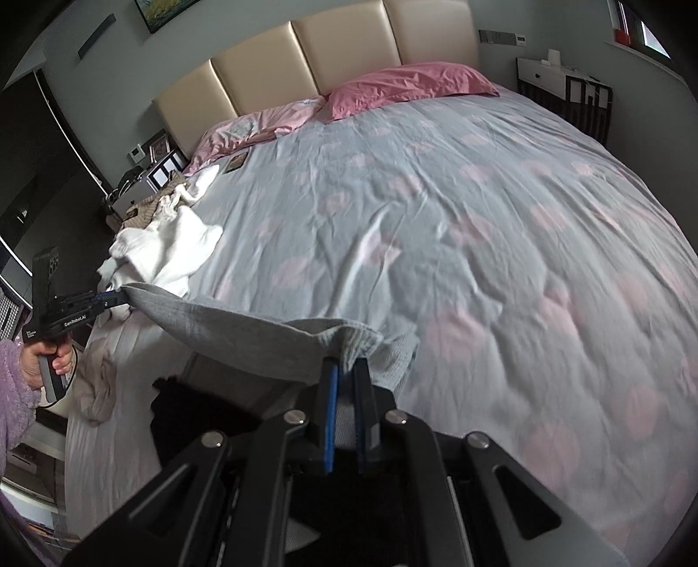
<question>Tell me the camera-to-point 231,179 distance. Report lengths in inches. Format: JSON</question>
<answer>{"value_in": 32.1}</answer>
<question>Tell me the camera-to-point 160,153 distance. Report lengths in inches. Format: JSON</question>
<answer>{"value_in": 49.7}</answer>
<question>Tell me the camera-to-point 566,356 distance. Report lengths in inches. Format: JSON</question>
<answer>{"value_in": 8.8}</answer>
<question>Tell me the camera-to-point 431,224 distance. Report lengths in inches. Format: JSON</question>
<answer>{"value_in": 15.9}</answer>
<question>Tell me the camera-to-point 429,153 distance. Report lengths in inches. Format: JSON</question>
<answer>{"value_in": 21.4}</answer>
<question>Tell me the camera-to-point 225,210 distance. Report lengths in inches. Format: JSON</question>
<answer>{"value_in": 26.6}</answer>
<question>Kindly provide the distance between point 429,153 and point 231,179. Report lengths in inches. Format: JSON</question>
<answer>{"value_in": 26.0}</answer>
